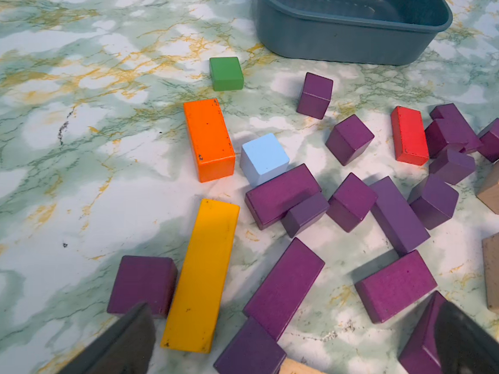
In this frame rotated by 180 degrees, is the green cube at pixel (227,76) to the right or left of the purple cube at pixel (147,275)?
left
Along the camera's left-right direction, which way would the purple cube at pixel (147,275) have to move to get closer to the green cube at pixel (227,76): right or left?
right
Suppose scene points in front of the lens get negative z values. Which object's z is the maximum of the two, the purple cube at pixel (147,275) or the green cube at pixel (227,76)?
the purple cube
